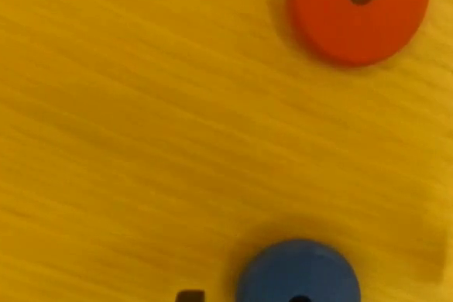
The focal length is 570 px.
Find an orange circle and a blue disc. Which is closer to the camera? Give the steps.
Orange circle: pixel (354, 27), depth ≈ 14.4 cm
Blue disc: pixel (299, 285), depth ≈ 16.8 cm
Depths: 14.4 < 16.8
Closer to the camera: orange circle
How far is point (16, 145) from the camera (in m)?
0.154
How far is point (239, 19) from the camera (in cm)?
15.0
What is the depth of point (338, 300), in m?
0.171
